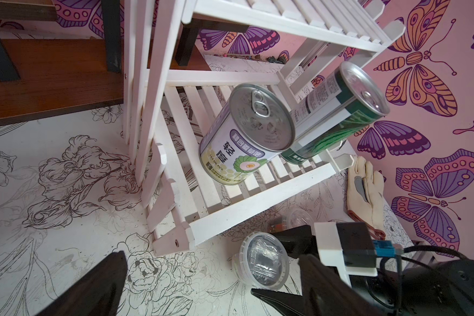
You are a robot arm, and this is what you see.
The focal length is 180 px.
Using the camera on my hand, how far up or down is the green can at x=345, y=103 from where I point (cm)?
Up by 4.9 cm
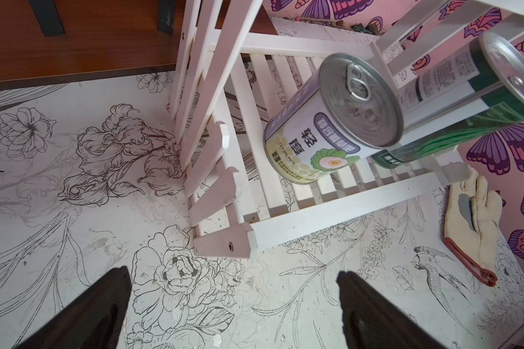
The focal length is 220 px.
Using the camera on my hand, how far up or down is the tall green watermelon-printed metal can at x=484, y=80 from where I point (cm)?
Up by 6.2 cm
